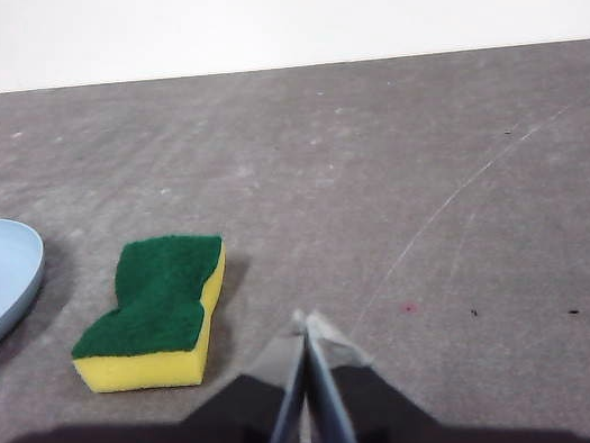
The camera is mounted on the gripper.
From the lens, the cloth at column 157, row 312 is about 27.9 cm away.
From the lens, point column 14, row 60 is about 83.1 cm away.
From the lens, point column 565, row 383 is about 24.2 cm away.
